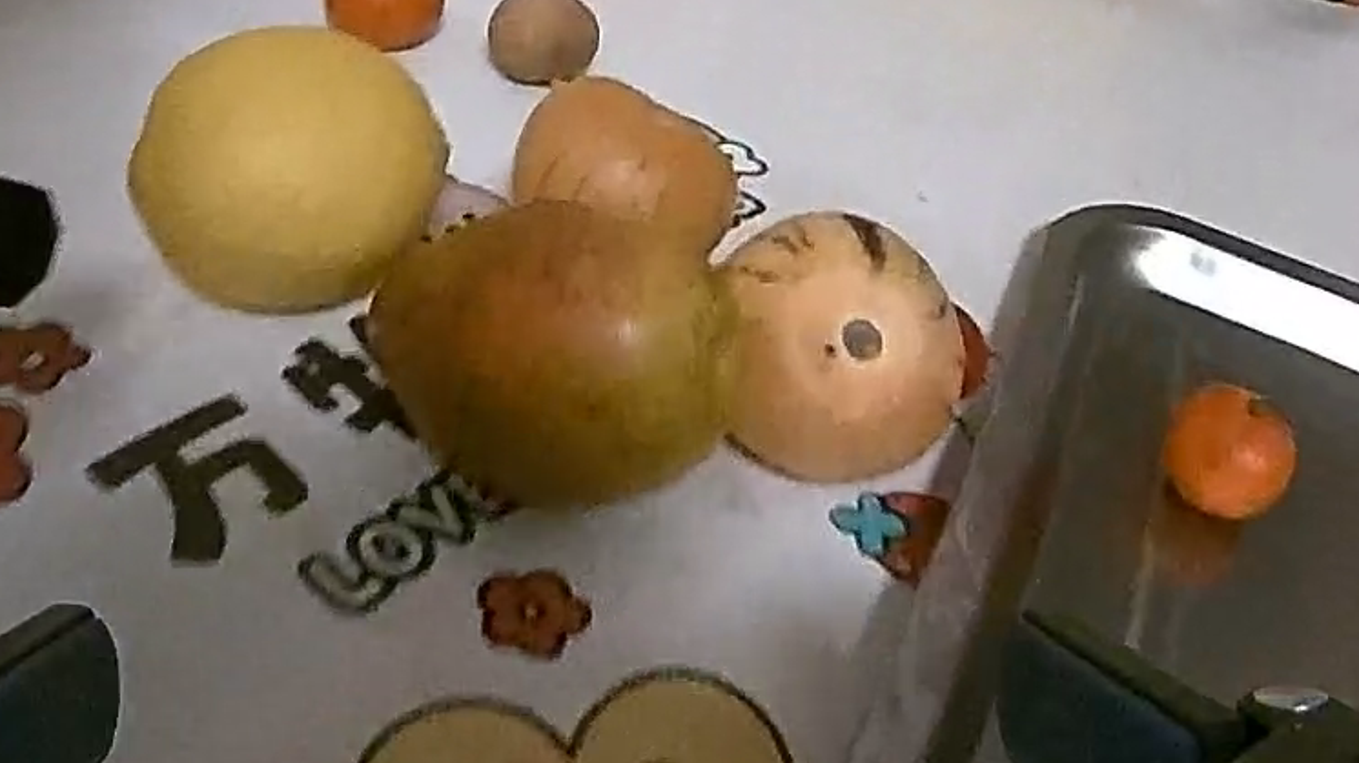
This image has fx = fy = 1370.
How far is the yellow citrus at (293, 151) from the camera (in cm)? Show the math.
True size ≈ 5.8 cm
Edges: (235, 311), (338, 31)
Apparent size = √((338 − 235)² + (311 − 31)²) = 298 px
Depth = focal length × true size / apparent size = 1370 × 5.8 / 298 = 26.7 cm
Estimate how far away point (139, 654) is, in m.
0.202
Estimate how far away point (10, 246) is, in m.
0.187
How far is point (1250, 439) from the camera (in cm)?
25.6
